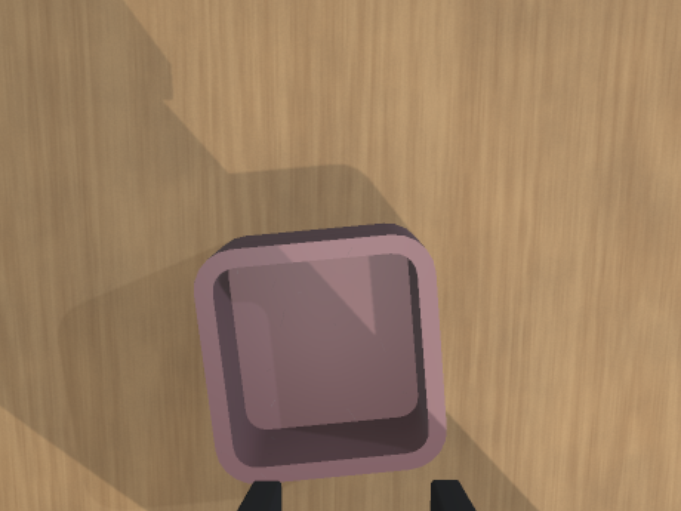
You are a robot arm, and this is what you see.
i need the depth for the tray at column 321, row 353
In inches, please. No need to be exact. 12
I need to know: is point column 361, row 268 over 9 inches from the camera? Yes.
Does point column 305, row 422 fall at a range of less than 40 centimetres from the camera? Yes.
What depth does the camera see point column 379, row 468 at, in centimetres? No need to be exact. 28
